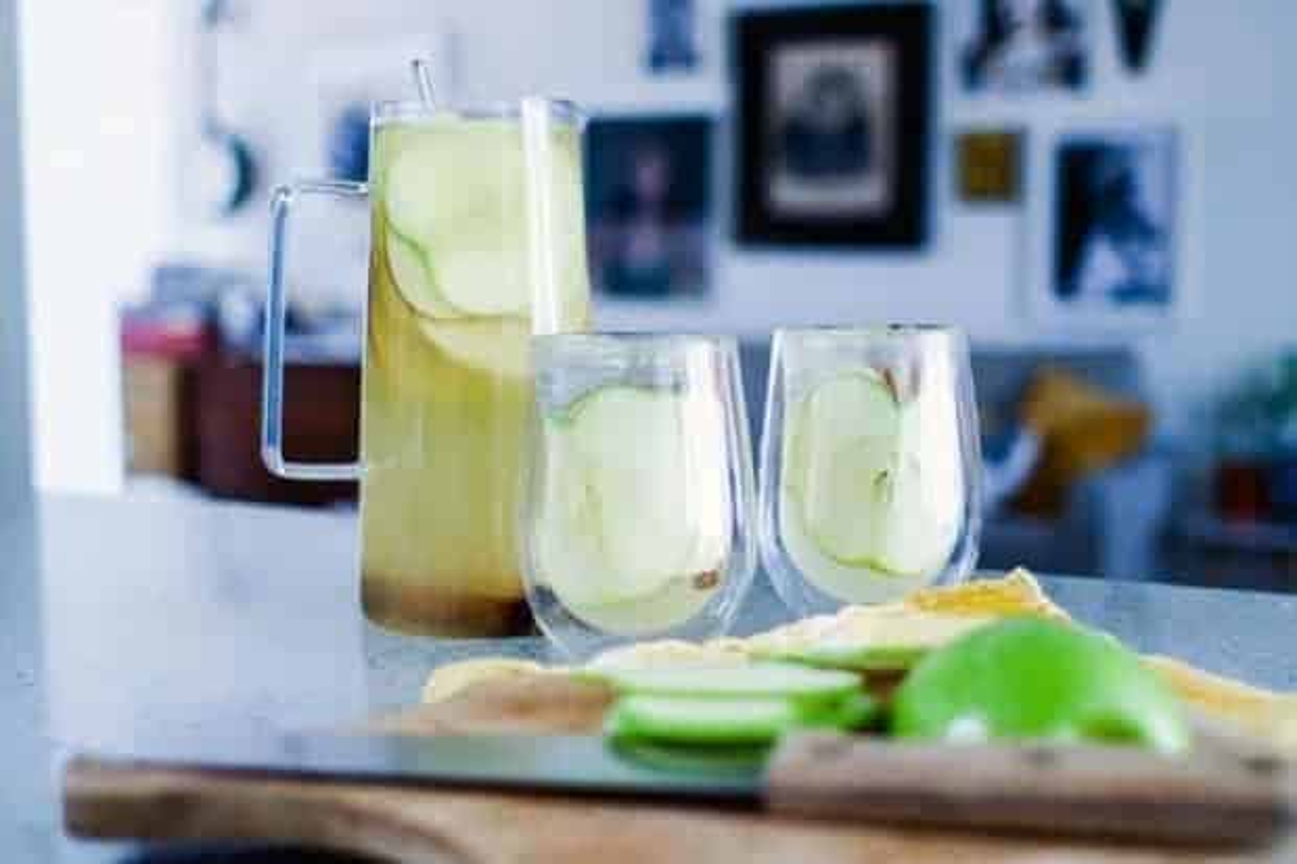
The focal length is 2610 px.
Input: Grasp planning: width of the glass pitcher?
Output: around 0.126 m
Input: Report the point-to-point distance between the stemless wine glass located at (634,488) and the pitcher handle located at (279,337).
Output: around 0.195 m
Input: How far from the camera would you say the floating apple slice located at (630,509) is?
Output: around 0.979 m
